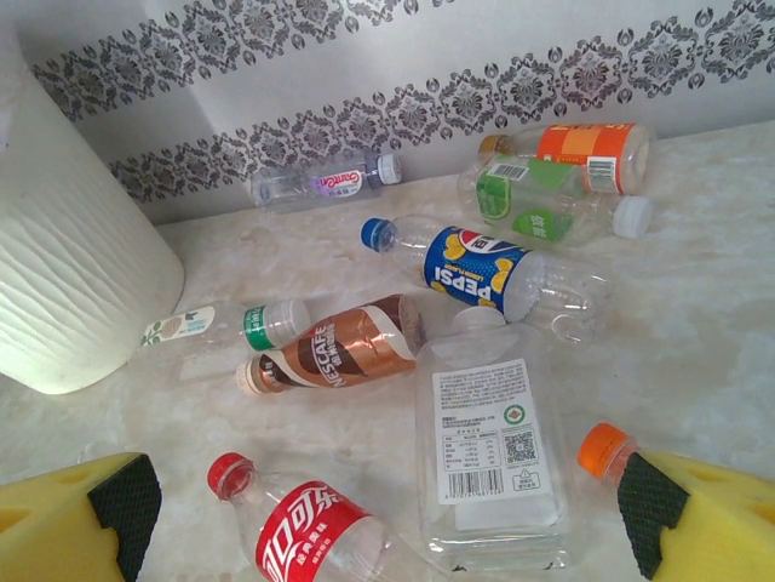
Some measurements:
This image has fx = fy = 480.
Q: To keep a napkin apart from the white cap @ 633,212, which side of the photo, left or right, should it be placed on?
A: Left
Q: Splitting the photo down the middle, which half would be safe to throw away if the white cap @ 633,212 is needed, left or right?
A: Left
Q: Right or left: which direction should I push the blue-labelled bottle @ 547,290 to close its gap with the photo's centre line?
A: Left
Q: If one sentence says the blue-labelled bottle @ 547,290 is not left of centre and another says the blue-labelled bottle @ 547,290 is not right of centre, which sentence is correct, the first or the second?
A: The first
